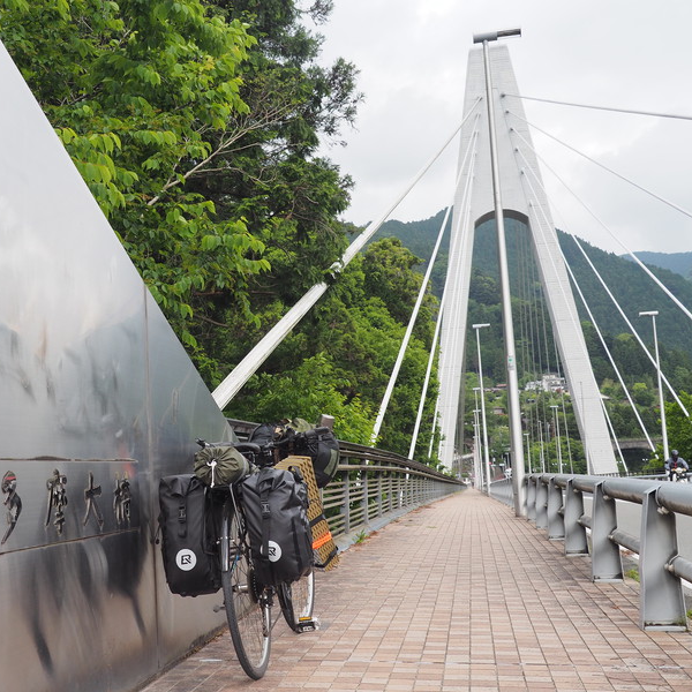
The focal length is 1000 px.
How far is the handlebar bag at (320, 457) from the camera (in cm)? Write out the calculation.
Endpoints: (319, 427), (319, 487)
Physical size ≈ 33.3 cm
Size in pixels = 487 - 427 = 60 px
Depth = focal length × physical size / size in pixels = 1000 × 33.3 / 60 = 555.0 cm
